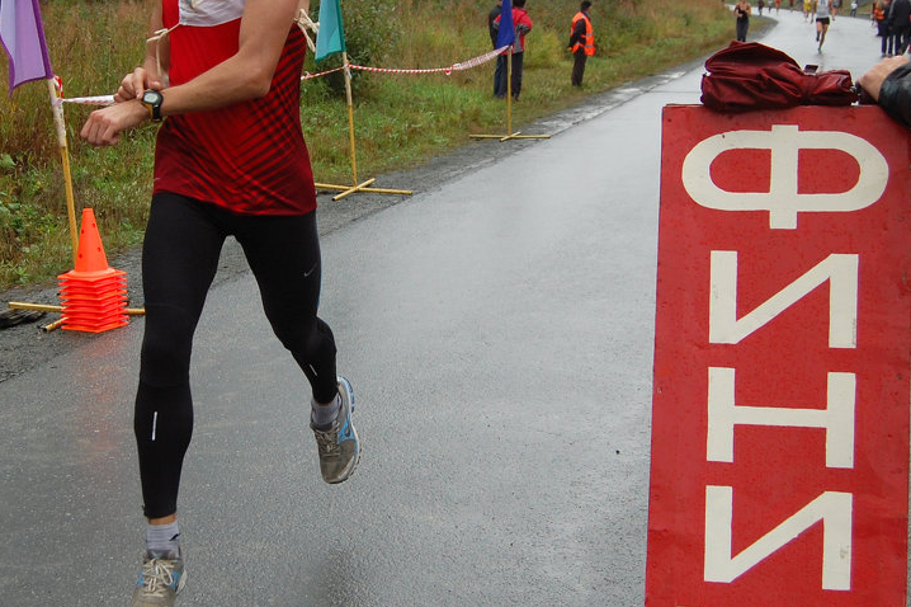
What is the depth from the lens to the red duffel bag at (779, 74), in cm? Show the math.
Edges: (701, 88), (857, 89)
Physical size across the view ≈ 31.3 cm
Size in the image = √((857 − 701)² + (89 − 88)²) = 156 px
Focal length ≈ 1220 px
Depth = focal length × physical size / size in the image = 1220 × 31.3 / 156 = 244.8 cm
